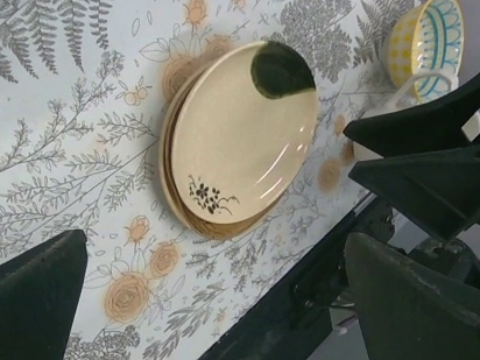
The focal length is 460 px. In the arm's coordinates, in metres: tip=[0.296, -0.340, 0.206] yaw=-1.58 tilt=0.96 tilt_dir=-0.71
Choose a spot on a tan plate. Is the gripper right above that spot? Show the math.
Tan plate: pixel (245, 124)
Where the gripper would land: (15, 170)
Gap right in the picture ≈ 0.174 m
Gap up in the picture ≈ 0.024 m
Picture right, in the arm's axes = (cos(yaw), sin(yaw)) = (cos(-1.58), sin(-1.58)) = (-0.009, -1.000)
Picture up, in the arm's axes = (-sin(yaw), cos(yaw)) = (1.000, -0.009)
Move = gap right · picture right + gap up · picture up = 0.174 · (-0.009, -1.000) + 0.024 · (1.000, -0.009) = (0.022, -0.174) m
Target = tip + move = (0.296, -0.340) + (0.022, -0.174) = (0.318, -0.514) m
Distance to move = √(0.022² + (-0.174)²) = 0.175 m
Lined up (within 0.02 m)? 0.175 ≥ 0.02, so no
